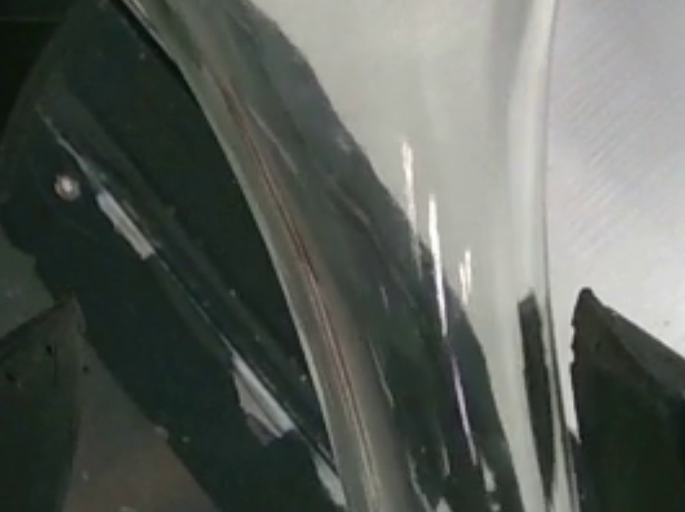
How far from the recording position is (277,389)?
43.9 cm

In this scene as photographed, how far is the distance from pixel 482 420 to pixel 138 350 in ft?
1.160

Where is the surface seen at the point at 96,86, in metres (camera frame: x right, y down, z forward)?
(-0.107, -0.074, 0.441)

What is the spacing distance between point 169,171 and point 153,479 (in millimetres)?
146

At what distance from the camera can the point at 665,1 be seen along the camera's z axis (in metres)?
0.330

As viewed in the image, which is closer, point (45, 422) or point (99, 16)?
point (45, 422)

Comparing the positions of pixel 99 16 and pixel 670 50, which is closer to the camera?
pixel 670 50

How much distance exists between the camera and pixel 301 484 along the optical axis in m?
0.444

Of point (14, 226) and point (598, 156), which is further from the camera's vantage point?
point (14, 226)

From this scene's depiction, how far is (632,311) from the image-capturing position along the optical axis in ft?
1.191

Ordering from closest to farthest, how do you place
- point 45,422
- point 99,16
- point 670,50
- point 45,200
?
1. point 45,422
2. point 670,50
3. point 99,16
4. point 45,200

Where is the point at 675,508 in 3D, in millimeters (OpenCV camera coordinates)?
(33, 25, 101)

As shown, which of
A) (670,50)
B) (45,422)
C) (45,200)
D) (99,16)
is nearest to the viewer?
(45,422)

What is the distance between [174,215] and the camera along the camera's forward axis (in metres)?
0.440

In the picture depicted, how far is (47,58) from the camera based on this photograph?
0.185 metres

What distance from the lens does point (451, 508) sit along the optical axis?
0.132 metres

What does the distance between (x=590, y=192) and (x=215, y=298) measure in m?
0.170

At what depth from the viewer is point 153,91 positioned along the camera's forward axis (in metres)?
0.429

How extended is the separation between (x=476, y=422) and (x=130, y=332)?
1.160 feet

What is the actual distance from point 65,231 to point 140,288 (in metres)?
0.046

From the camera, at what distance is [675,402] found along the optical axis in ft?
0.341

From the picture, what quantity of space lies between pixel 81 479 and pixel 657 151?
0.315 m

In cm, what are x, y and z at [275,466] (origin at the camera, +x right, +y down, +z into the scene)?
(-2.9, 9.1, 44.8)
